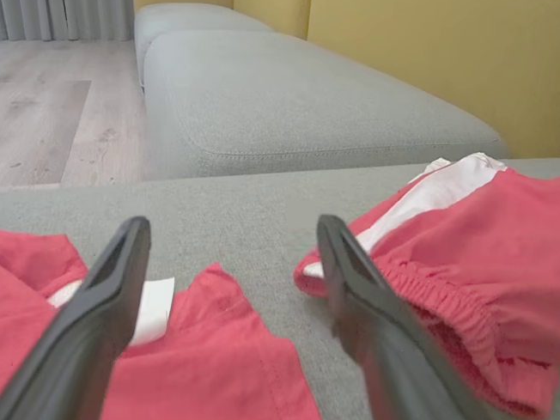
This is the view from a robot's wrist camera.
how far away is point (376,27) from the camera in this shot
roughly 1.155 m
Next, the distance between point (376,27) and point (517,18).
roughly 0.459 m
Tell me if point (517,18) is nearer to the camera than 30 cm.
no
